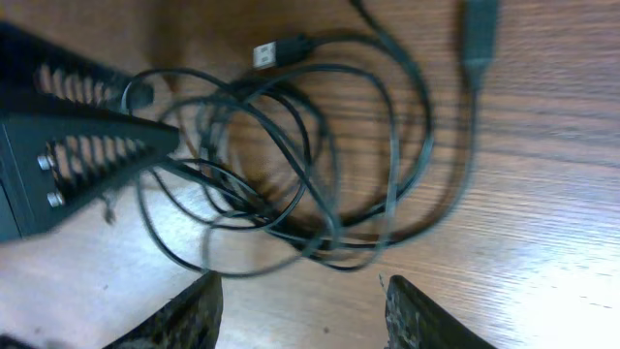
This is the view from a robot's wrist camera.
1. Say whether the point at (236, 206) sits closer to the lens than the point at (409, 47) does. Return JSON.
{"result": false}
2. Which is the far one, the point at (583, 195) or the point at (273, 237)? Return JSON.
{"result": "point at (273, 237)"}
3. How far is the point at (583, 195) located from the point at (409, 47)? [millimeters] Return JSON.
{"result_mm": 109}
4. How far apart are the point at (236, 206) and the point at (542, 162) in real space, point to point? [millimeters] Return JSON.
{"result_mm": 183}
